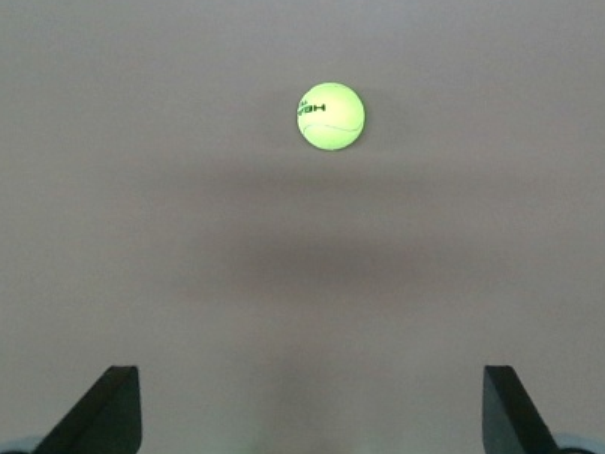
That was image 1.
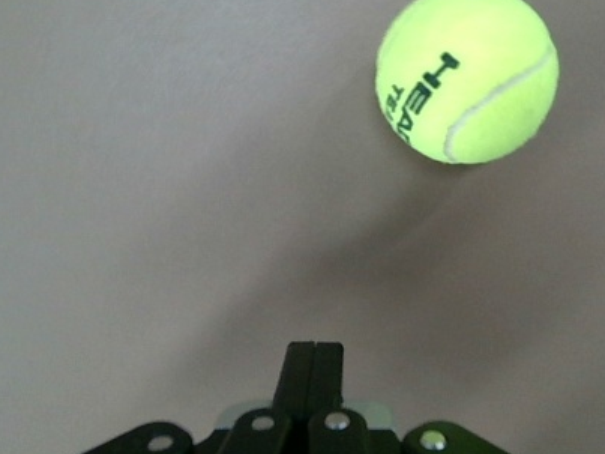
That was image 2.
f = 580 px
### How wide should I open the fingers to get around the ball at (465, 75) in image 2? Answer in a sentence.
The width of the ball at (465, 75) in image 2 is 0.064 m.

